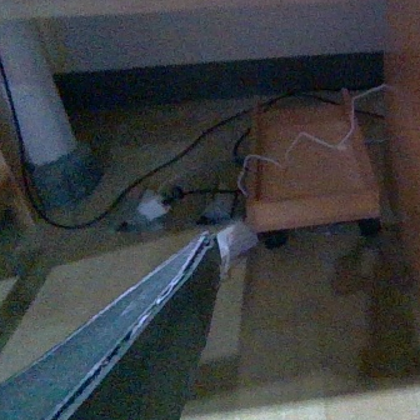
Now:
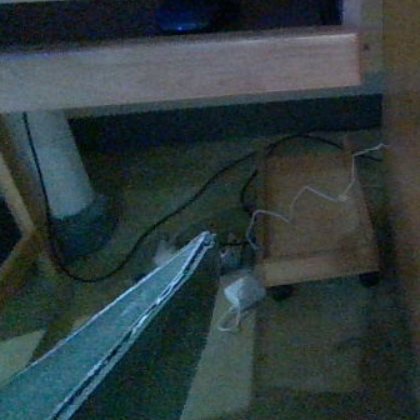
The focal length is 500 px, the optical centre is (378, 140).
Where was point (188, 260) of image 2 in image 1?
on the gripper
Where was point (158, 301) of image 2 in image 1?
on the gripper
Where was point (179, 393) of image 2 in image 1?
on the gripper
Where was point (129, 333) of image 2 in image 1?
on the gripper
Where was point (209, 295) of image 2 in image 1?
on the gripper
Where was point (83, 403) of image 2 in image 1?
on the gripper
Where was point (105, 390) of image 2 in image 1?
on the gripper
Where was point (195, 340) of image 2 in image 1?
on the gripper
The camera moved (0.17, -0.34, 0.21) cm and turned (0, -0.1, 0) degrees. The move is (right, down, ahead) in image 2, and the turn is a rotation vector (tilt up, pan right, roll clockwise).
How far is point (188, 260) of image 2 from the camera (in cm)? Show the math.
Same point in image 1: it moves with the camera, so can't triangulate
Depth by eye ≈ 8.8 cm
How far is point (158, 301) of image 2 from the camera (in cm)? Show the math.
Same point in image 1: it moves with the camera, so can't triangulate
Depth by eye ≈ 7.7 cm
